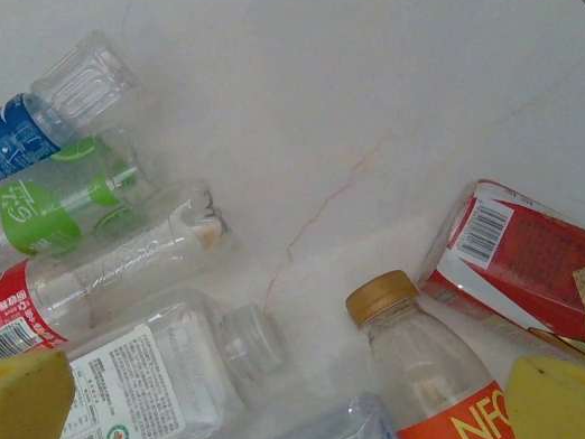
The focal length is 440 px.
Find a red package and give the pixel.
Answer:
(542, 263)

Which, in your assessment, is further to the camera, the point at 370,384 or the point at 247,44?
the point at 247,44

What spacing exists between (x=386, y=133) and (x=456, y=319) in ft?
0.44

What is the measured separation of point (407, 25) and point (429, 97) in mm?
68

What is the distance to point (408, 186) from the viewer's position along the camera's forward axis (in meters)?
0.30

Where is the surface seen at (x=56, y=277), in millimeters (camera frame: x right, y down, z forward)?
(-141, 35, 260)

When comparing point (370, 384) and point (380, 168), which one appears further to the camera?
point (380, 168)

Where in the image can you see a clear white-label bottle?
[140, 398]

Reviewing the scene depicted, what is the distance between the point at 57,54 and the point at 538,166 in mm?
396

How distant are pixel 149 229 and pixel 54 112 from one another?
10.6cm

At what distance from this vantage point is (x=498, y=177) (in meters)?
0.30

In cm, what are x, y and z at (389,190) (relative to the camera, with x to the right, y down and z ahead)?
(6.6, -2.0, 30.4)

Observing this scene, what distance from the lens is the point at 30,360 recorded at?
0.08 m

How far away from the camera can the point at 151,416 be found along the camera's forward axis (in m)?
0.23

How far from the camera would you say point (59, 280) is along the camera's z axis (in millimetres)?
259

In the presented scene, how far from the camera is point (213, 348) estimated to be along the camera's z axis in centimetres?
23.9

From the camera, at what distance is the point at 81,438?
230 millimetres

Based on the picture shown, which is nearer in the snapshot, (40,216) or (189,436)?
(189,436)

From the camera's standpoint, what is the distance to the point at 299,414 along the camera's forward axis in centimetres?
26.7
